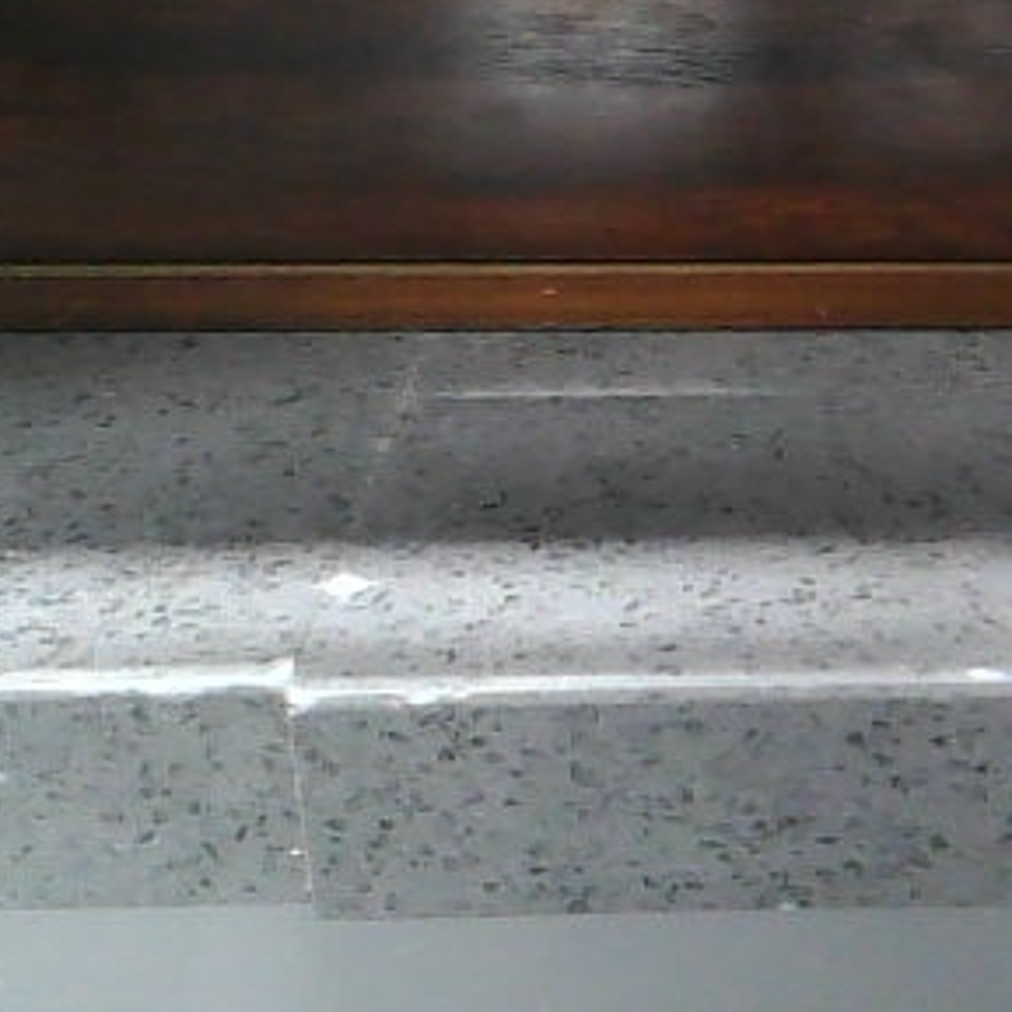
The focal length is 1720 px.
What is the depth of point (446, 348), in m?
0.344
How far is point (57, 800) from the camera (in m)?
0.246
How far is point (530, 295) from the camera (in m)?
0.344
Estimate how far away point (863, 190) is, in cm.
33.7
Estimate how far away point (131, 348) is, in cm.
34.4
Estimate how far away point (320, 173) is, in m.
0.334
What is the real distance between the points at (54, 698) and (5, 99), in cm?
14.0
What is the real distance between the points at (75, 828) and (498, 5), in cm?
16.1
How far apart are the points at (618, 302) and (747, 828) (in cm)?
13.0
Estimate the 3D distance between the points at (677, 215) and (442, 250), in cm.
4.7
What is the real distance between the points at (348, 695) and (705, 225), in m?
0.135
